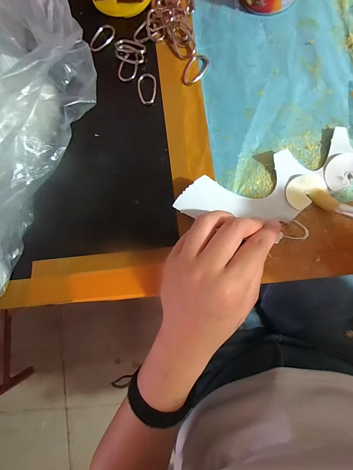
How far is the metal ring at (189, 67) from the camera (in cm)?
23.9
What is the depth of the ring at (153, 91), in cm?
24.3
